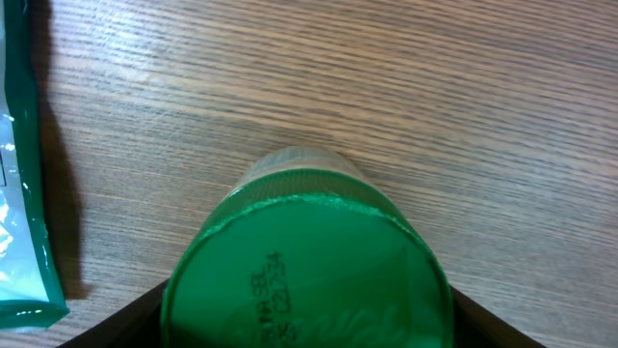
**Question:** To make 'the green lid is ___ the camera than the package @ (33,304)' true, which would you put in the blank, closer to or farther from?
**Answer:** closer to

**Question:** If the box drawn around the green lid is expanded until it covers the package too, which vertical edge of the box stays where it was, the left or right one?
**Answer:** right

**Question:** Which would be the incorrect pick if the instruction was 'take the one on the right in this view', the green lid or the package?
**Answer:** the package

